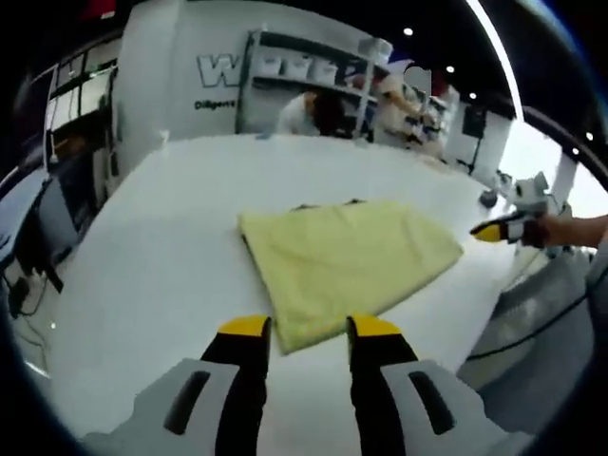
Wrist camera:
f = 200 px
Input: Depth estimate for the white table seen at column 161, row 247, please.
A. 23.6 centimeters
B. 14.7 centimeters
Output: A.
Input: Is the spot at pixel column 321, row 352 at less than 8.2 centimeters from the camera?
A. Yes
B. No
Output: B.
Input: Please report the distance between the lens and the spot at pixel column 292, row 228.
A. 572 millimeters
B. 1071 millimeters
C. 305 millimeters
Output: C.
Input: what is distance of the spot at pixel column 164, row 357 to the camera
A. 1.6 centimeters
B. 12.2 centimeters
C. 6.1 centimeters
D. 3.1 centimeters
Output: B.
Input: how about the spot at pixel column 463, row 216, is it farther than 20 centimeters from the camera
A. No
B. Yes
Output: B.
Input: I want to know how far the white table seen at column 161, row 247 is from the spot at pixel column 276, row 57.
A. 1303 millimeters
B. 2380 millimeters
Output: B.
